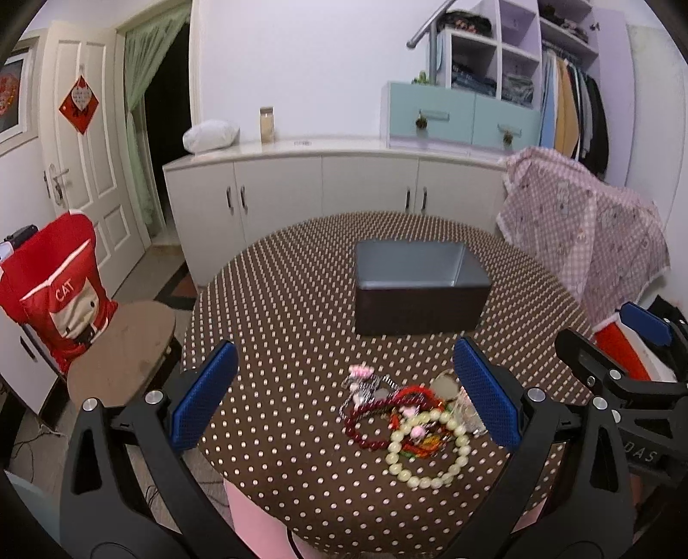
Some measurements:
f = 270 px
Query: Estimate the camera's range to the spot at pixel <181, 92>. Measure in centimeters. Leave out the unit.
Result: 145.2
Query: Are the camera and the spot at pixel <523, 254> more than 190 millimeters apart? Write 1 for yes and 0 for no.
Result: 1
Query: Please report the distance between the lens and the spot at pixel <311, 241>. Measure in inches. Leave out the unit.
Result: 17.7
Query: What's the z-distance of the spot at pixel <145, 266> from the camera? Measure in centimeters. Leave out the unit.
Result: 161.3
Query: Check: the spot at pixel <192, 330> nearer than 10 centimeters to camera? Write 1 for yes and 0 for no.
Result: 0
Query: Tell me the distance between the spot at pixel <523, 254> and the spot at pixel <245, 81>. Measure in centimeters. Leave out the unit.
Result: 153.8
